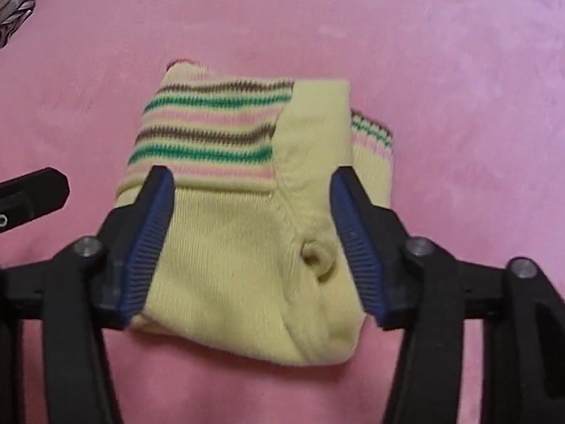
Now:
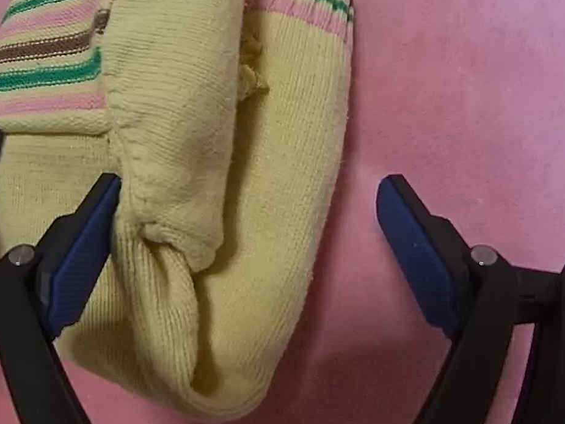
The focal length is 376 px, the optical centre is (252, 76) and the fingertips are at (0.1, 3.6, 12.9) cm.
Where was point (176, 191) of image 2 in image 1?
[327, 224]
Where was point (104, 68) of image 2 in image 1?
[276, 157]
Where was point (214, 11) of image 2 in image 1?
[342, 137]
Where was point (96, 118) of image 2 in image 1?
[267, 184]
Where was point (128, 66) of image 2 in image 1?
[294, 158]
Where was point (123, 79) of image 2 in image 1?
[291, 164]
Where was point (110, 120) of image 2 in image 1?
[280, 185]
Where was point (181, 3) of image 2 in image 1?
[323, 129]
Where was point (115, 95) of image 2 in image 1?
[286, 172]
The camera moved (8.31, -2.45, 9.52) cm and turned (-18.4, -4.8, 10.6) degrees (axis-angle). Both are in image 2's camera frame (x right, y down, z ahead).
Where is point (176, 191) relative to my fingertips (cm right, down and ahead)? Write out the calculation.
Match in image 1: (327, 224)
Lens distortion: too large to triangulate
Estimated depth ~ 10.5 cm
Right of the camera ~ -2.2 cm
Down from the camera ~ 3.4 cm
From the fingertips = (right, down, depth) - fingertips = (-2.2, 3.4, 10.5) - (0.1, 3.6, 12.9) = (-2.3, -0.2, -2.4) cm
Is that point where the fingertips would close? maybe
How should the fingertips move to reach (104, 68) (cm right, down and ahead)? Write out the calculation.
Match in image 1: (276, 157)
Lens distortion: small
Without the rotation = (276, 157) rotated by (18.4, 4.8, -10.6) degrees = (311, 27)
Parallax in x = 311 - 104 = 207 px
Pixels from centre = 311 - 252 = 59 px
Depth = (focal length * move right - pixels from centre * move ahead) / parallax = (376 * 8.31 - 59 * 9.52) / 207 = (3124.56 - 561.68) / 207 = 2562.88 / 207 = 12.4 cm
Right of the camera ~ -5.2 cm
Down from the camera ~ -0.3 cm
From the fingertips = (right, down, depth) - fingertips = (-5.2, -0.3, 12.4) - (0.1, 3.6, 12.9) = (-5.3, -3.9, -0.5) cm
Is that point where the fingertips would close? no
